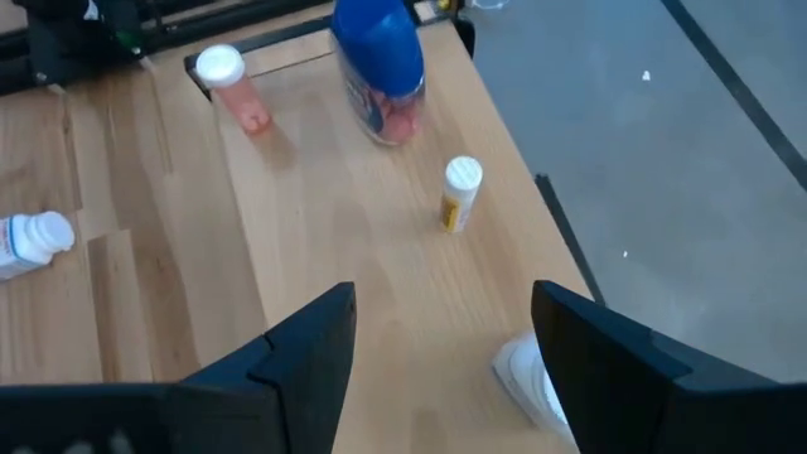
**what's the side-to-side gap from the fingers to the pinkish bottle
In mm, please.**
124 millimetres to the left

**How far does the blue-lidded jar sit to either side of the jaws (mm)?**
27 millimetres to the left

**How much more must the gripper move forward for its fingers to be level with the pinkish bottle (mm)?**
162 millimetres

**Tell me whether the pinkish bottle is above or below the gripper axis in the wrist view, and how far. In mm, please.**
62 millimetres up

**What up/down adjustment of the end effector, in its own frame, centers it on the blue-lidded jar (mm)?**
67 millimetres up

